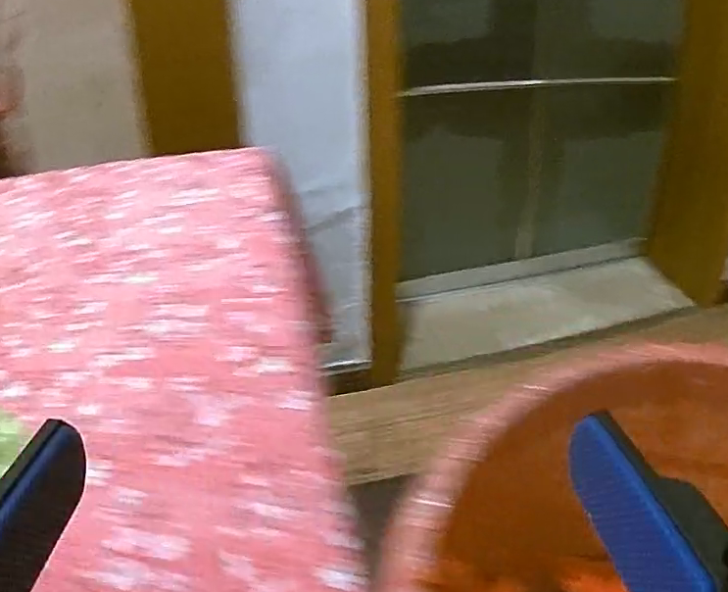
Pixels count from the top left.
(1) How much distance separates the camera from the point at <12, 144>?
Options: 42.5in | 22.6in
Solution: 22.6in
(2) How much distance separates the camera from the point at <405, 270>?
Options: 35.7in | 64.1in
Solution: 64.1in
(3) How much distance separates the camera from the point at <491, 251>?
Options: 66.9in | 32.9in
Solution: 66.9in
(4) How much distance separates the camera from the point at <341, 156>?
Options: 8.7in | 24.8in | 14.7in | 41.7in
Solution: 41.7in
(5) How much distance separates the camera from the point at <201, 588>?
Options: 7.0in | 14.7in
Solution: 7.0in
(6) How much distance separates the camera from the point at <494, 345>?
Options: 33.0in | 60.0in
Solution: 60.0in
